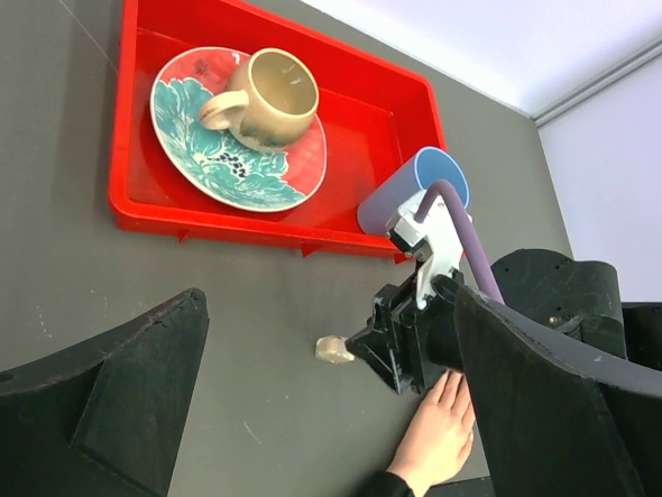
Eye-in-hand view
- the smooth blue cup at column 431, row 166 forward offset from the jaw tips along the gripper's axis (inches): 13.4
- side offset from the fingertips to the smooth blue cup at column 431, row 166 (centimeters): 12.6 right
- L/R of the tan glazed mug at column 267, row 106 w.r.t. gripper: left
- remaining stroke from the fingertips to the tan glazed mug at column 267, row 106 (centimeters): 30.8
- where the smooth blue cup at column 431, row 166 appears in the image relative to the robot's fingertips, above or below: above
